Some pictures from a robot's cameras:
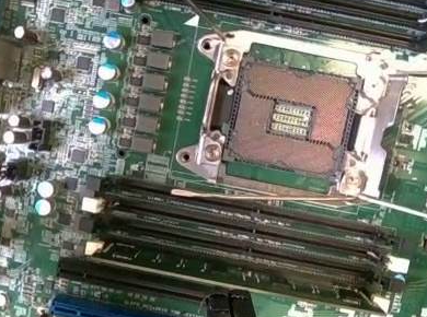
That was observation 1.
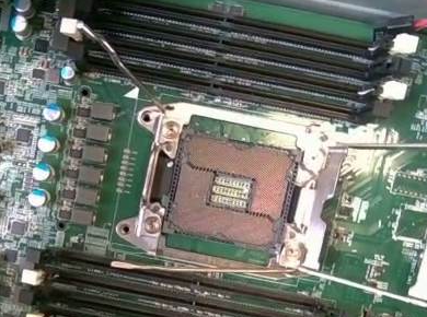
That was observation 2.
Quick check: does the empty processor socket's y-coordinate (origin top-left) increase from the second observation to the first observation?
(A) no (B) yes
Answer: A
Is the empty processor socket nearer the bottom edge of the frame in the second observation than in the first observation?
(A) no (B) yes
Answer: B
